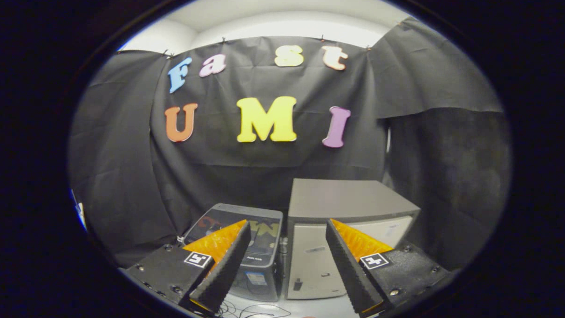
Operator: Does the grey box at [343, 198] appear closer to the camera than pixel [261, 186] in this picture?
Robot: Yes.
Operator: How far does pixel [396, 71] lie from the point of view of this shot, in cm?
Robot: From the viewpoint of this photo, pixel [396, 71] is 53.8 cm away.
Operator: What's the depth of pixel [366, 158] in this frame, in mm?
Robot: In this image, the depth of pixel [366, 158] is roughly 903 mm.
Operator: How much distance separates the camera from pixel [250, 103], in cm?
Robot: In this image, the depth of pixel [250, 103] is roughly 87.7 cm.
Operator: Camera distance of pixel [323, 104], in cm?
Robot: The range from the camera to pixel [323, 104] is 88.5 cm.
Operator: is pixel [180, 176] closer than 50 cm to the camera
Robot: No.
